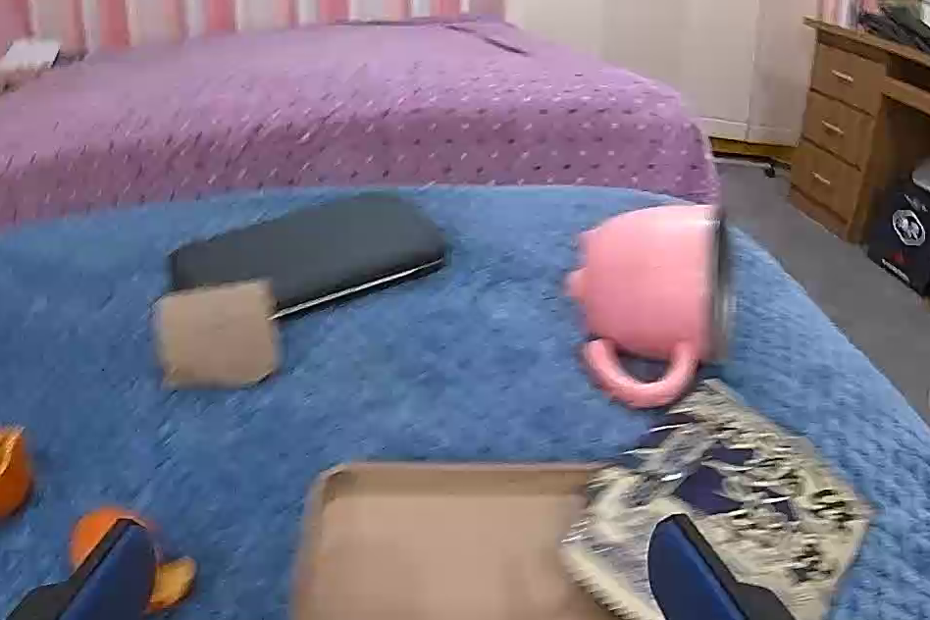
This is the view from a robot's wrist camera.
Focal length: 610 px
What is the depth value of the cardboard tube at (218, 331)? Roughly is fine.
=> 27 centimetres.
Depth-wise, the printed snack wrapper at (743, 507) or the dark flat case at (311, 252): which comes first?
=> The printed snack wrapper.
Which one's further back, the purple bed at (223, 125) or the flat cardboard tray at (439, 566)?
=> The purple bed.
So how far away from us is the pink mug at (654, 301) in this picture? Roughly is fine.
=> 25 centimetres.
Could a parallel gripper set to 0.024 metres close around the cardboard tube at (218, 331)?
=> No.
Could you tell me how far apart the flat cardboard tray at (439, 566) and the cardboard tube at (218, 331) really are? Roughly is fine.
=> 15 centimetres.
